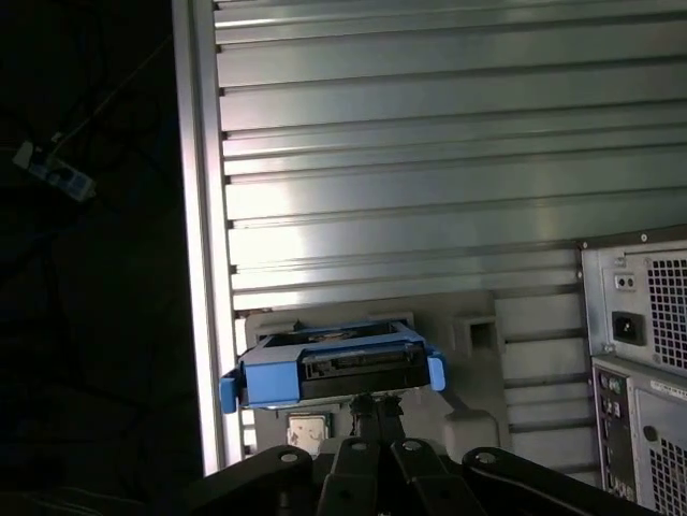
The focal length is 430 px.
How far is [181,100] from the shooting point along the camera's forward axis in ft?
1.23

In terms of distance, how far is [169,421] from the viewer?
1177 mm

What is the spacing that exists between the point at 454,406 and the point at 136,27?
1386 mm

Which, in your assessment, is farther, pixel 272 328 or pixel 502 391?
pixel 502 391

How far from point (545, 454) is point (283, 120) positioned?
0.37 metres

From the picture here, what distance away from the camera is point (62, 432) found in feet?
3.84

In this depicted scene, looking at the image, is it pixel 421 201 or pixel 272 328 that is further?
pixel 421 201

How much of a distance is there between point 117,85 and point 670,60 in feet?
4.22

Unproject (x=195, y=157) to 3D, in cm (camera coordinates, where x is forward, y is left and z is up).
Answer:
(37.3, 13.0, 9.3)

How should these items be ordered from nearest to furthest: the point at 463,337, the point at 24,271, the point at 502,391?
the point at 463,337 → the point at 502,391 → the point at 24,271

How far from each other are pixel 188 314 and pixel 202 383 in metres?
0.87

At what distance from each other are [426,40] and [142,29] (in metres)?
1.15

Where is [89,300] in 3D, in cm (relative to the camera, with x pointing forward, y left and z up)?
(117.3, 70.7, -10.3)

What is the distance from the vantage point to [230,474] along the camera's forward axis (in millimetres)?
101

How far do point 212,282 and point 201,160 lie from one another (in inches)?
4.31

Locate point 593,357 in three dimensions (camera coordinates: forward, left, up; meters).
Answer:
(0.359, -0.213, -0.080)

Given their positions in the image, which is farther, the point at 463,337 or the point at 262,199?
the point at 262,199

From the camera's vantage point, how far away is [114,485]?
1176 mm

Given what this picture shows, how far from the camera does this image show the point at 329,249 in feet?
1.23

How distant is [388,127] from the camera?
0.38 meters

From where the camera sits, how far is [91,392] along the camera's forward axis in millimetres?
1172

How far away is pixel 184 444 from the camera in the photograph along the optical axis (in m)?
1.18

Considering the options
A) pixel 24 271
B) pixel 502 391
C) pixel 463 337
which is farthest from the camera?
pixel 24 271
